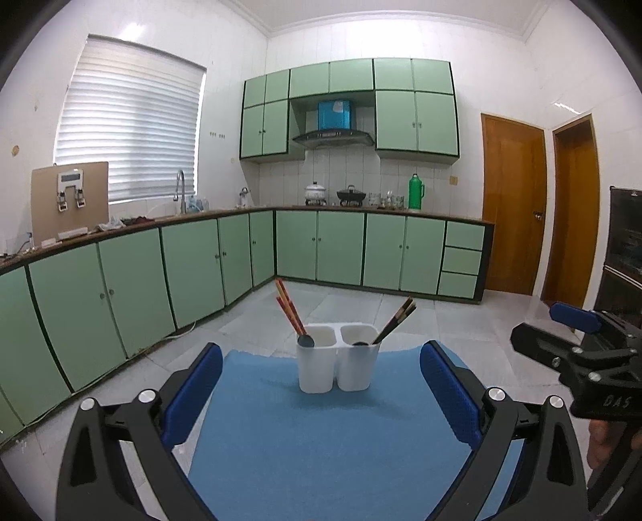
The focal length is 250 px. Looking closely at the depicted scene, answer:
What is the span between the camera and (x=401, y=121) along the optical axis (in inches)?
71.94

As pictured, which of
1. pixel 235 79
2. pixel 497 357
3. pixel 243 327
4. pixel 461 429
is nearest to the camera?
pixel 461 429

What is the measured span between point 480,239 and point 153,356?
2.607m

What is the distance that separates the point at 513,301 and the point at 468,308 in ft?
2.338

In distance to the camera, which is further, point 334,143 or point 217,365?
point 334,143

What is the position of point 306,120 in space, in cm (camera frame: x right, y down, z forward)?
(-16.6, -181.3, 251.1)

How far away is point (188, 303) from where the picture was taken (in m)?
1.490

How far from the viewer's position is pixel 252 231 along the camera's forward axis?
6.932ft

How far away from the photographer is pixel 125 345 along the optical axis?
3.329ft

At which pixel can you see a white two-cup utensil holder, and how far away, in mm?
(338,368), 434 mm

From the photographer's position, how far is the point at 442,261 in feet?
6.505

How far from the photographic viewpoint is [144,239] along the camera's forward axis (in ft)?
3.648

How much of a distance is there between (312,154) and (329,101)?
0.685 m

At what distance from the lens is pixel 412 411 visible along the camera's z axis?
38.0cm

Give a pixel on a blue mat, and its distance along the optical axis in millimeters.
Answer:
[321,448], 313 millimeters

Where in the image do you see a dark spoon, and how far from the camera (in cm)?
(306,341), 39.3 cm

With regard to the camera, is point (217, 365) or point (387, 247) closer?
point (217, 365)

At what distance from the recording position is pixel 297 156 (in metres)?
2.557

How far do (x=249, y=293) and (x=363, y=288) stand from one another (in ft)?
3.566

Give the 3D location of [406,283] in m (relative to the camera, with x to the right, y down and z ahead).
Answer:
(0.783, 0.098, 2.161)
